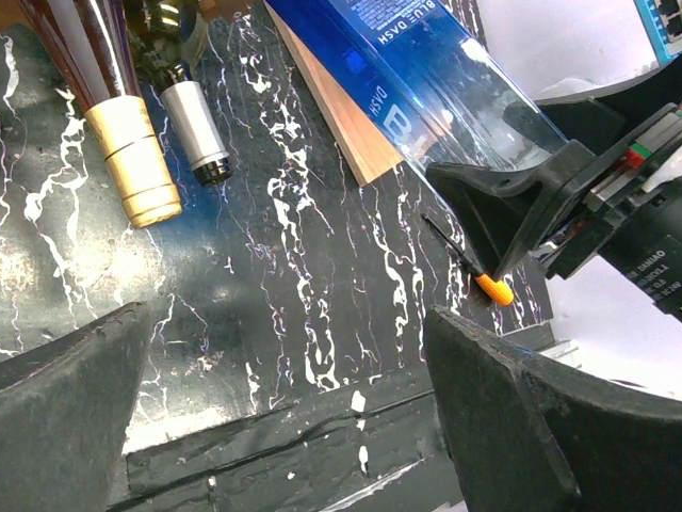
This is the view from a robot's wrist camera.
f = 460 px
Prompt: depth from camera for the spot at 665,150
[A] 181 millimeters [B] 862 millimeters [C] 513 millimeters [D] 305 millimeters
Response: [A] 181 millimeters

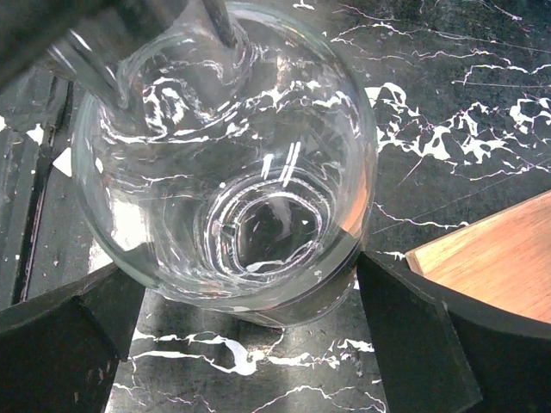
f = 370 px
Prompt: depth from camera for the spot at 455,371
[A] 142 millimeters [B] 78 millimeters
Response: [B] 78 millimeters

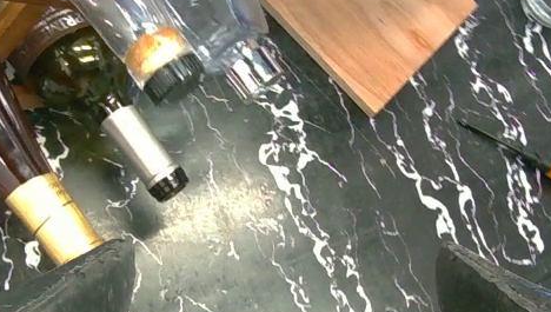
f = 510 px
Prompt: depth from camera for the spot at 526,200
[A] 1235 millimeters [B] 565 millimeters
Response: [B] 565 millimeters

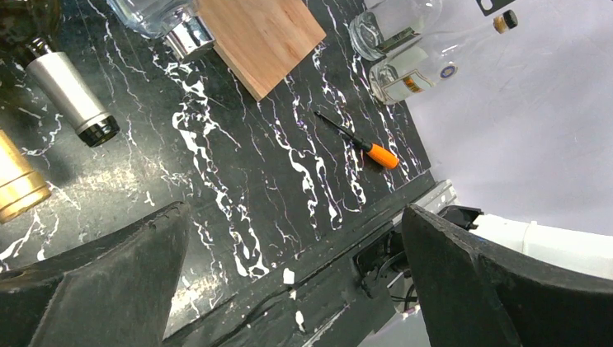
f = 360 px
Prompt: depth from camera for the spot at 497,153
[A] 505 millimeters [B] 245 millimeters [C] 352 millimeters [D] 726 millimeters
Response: [D] 726 millimeters

